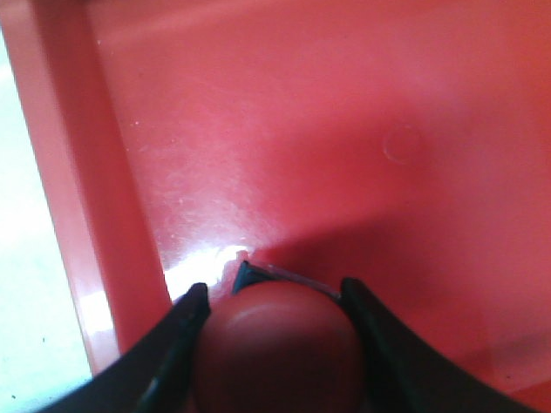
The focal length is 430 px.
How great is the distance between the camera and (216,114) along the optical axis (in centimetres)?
18.9

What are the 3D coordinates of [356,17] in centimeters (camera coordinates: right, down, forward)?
(3.6, -8.4, 19.0)

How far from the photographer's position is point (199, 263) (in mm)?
185

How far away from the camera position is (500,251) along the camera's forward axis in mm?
184

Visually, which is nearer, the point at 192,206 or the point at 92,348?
the point at 92,348

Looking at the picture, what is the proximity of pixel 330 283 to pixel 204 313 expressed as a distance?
0.311ft

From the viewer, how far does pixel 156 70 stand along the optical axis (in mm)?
190

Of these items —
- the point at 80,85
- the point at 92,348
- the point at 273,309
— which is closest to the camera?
the point at 273,309

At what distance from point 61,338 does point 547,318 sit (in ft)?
0.671

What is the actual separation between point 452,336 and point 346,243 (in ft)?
0.191

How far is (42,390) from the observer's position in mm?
184

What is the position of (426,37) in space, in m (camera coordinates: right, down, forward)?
(0.067, -0.074, 0.190)

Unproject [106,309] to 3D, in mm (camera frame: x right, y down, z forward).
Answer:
(-60, 37, 154)

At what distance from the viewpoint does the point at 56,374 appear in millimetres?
184

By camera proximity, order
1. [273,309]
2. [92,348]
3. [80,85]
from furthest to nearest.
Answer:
[80,85] → [92,348] → [273,309]

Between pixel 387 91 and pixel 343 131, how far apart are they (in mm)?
26

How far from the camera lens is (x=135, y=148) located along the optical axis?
7.40 inches

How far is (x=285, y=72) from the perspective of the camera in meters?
0.190

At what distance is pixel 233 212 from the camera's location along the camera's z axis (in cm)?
18.7

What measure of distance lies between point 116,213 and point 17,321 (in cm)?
6.9

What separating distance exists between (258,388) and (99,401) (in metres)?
0.032

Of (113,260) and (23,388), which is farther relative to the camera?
(23,388)
